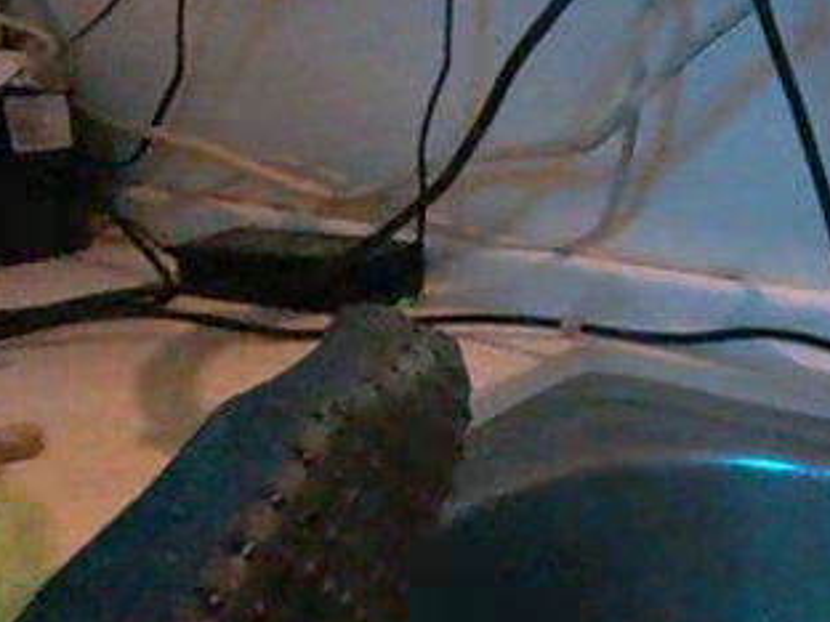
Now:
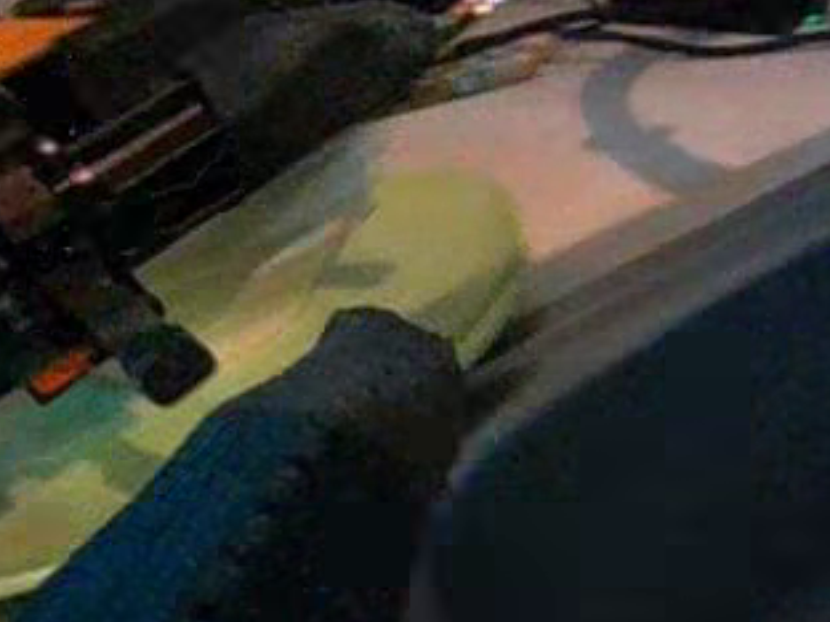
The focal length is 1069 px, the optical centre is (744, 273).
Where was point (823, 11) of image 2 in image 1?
[416, 296]
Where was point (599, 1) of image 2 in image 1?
[169, 270]
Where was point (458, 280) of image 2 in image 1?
out of view
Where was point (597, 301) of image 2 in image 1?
out of view
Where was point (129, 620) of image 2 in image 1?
on the gripper
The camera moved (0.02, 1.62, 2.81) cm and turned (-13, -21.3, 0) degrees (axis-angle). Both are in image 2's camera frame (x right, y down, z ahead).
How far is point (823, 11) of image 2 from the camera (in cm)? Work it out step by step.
Same point in image 1: (416, 296)
Lens distortion: small
With the camera's turn undone = (416, 296) rotated by (13, 21.3, 0) degrees = (823, 52)
Parallax in y = 52 - 11 = 41 px
Pixels from centre = 52 - 273 = -221 px
Depth = (focal length * move down - pixels from centre * move ahead) / parallax = (1069 * 1.62 - (-221) * 2.81) / 41 = (1731.78 - (-621.01)) / 41 = 2352.79 / 41 = 57.4 cm
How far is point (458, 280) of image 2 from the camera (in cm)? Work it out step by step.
Same point in image 1: out of view, so can't triangulate
Depth ≈ 32.2 cm
